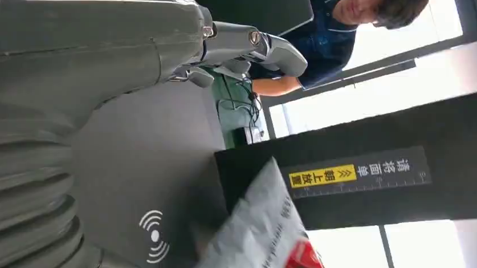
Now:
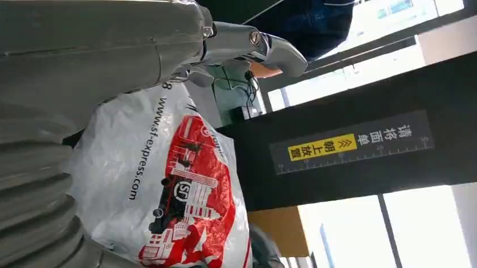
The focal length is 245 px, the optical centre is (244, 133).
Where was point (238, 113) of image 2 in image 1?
[241, 133]
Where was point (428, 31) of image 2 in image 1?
[428, 55]
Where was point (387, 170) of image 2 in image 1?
[386, 202]
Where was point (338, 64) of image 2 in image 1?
[340, 82]
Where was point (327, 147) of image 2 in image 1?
[327, 176]
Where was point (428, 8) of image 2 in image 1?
[428, 33]
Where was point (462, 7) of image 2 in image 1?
[461, 33]
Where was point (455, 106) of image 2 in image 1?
[452, 144]
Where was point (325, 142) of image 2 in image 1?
[326, 171]
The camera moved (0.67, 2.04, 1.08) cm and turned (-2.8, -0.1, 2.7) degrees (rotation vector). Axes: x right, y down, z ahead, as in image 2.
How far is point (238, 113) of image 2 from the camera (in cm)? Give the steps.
Same point in image 1: (241, 133)
Lens distortion: small
With the camera's turn undone = (241, 133) rotated by (2.8, 0.1, -2.7) degrees = (241, 121)
Disparity in y = 121 − 113 = 8 px, too small to triangulate
Depth ≈ 61.9 cm
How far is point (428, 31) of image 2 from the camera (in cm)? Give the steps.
Same point in image 1: (428, 55)
Lens distortion: small
With the camera's turn undone = (428, 55) rotated by (2.8, 0.1, -2.7) degrees = (428, 33)
Disparity in y = 33 − 31 = 2 px, too small to triangulate
Depth ≈ 288.0 cm
